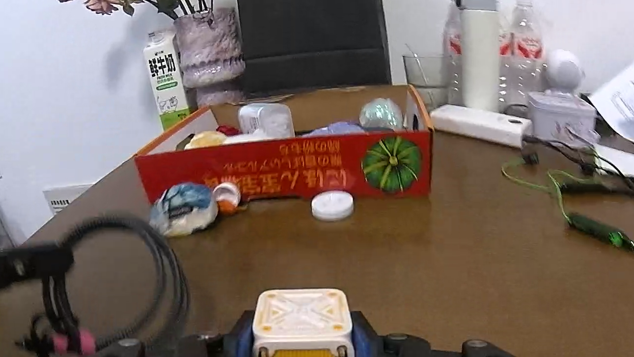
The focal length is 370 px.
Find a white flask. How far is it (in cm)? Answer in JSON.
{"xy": [477, 45], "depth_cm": 45.2}
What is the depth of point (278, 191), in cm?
37.4
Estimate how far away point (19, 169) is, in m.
1.110
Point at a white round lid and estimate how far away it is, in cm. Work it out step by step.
Position in the image: (332, 206)
Opposite edges: (311, 206), (354, 206)
Apparent size = 354 - 311 = 43 px
Real size: about 4.1 cm
Depth = focal length * real size / apparent size = 370 * 4.1 / 43 = 35.3 cm
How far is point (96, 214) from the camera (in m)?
0.444
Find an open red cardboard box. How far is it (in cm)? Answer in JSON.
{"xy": [283, 171], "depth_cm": 35.8}
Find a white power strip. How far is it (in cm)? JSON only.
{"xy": [479, 124], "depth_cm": 44.9}
